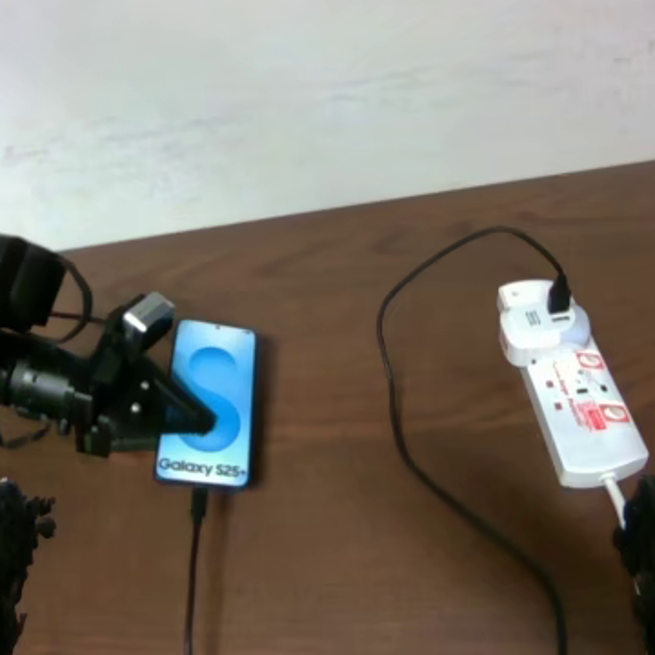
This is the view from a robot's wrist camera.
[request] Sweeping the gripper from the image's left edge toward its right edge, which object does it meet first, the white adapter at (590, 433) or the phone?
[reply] the phone
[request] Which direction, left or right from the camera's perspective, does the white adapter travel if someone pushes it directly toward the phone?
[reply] left
